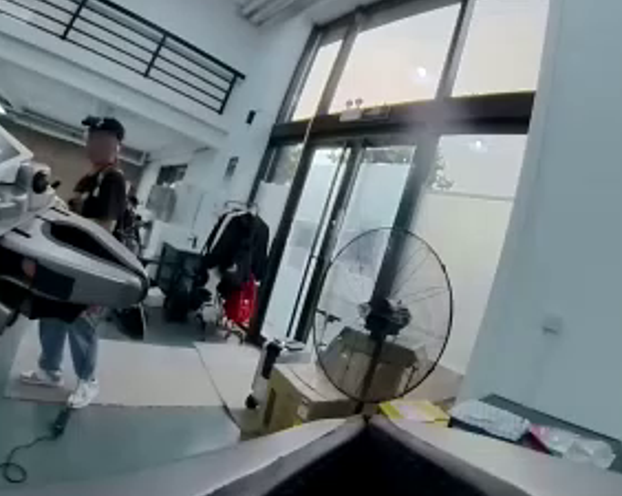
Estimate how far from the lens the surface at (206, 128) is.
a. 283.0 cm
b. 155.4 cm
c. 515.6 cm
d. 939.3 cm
c.
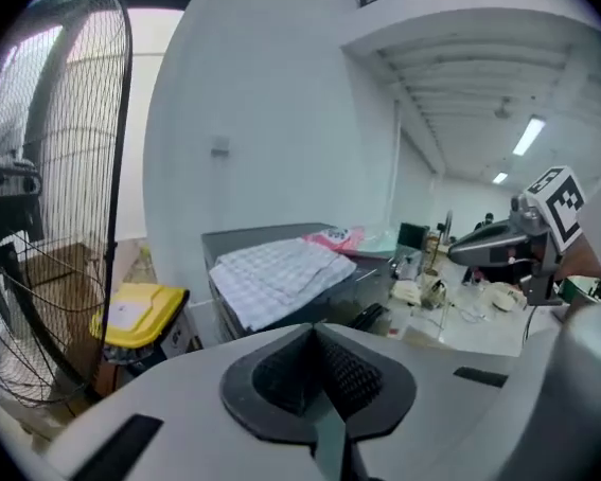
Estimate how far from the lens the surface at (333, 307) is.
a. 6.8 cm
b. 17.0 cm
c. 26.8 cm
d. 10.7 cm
c.
